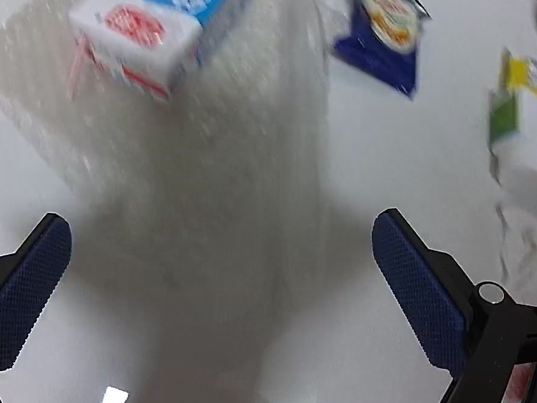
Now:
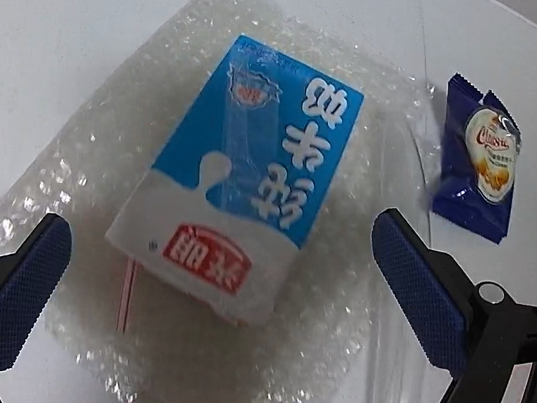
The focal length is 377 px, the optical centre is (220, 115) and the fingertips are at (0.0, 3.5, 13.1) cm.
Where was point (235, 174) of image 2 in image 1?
out of view
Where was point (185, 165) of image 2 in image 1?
out of view
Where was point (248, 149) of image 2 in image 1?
out of view
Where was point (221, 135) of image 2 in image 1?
out of view
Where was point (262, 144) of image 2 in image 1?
out of view
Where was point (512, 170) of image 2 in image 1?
[414, 33]
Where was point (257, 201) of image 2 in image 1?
out of view
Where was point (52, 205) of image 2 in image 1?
[33, 34]
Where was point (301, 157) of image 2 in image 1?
out of view
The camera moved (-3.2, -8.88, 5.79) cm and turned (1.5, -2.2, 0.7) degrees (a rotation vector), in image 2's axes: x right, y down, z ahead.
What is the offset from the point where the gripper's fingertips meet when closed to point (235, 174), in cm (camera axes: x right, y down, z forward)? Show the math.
Same point in image 1: out of view, so can't triangulate
Estimated depth ≈ 14.0 cm
Right of the camera = (x - centre x) * depth / focal length = (235 - 220) * 14.0 / 377 = 0.6 cm
Down from the camera = (y - centre y) * depth / focal length = (174 - 115) * 14.0 / 377 = 2.2 cm
Offset = (right, down, depth) - fingertips = (0.6, 2.2, 14.0) - (0.0, 3.5, 13.1) = (0.6, -1.3, 0.9) cm
Would the fingertips close on that exact spot? maybe
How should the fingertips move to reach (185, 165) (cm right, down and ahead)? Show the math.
Same point in image 1: out of view, so can't triangulate
Estimated depth ≈ 14.0 cm
Right of the camera = (x - centre x) * depth / focal length = (185 - 220) * 14.0 / 377 = -1.3 cm
Down from the camera = (y - centre y) * depth / focal length = (165 - 115) * 14.0 / 377 = 1.9 cm
Offset = (right, down, depth) - fingertips = (-1.3, 1.9, 14.0) - (0.0, 3.5, 13.1) = (-1.3, -1.6, 0.9) cm
Would the fingertips close on that exact spot? maybe
